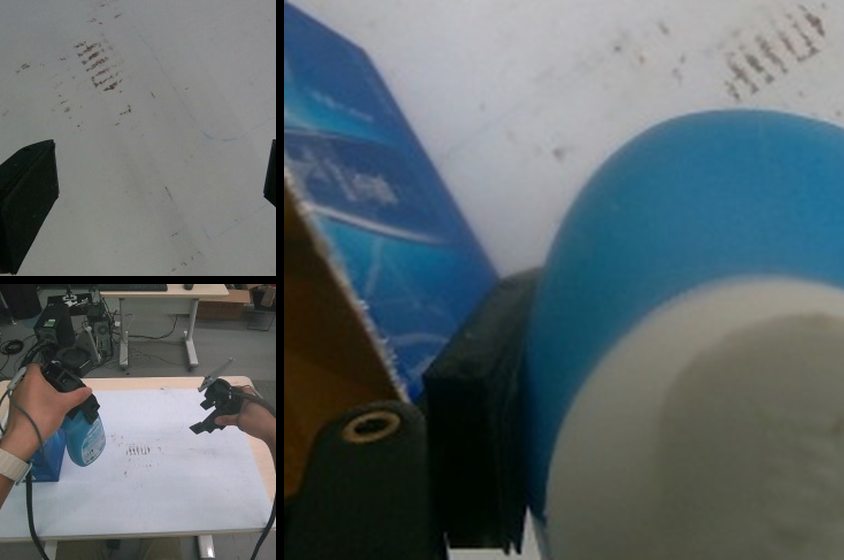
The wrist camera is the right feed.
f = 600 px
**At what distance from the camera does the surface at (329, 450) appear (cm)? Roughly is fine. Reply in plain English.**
Looking through the camera, the surface at (329, 450) is about 7 cm away.

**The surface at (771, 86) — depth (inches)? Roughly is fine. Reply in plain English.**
The surface at (771, 86) sits 14 in from the camera.

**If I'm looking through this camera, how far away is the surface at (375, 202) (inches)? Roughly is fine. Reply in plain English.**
In this image, the depth of the surface at (375, 202) is roughly 12 in.

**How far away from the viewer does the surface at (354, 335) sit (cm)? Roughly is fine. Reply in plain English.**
From the viewpoint of this photo, the surface at (354, 335) is 39 cm away.

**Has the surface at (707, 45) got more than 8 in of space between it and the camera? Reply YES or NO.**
YES

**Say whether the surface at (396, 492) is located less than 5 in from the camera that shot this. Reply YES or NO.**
YES

